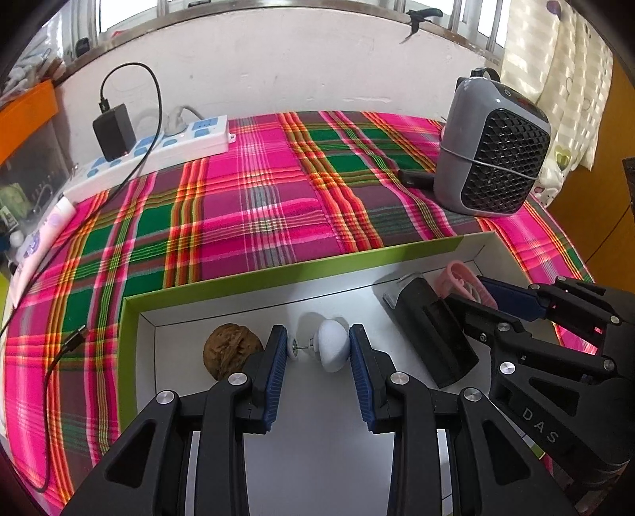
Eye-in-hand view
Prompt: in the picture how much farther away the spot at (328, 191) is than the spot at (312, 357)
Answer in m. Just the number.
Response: 0.083

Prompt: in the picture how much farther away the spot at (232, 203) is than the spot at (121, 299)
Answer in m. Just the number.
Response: 0.058

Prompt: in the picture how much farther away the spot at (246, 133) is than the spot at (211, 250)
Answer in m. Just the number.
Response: 0.116

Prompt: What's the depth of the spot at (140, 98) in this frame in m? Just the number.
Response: 0.254

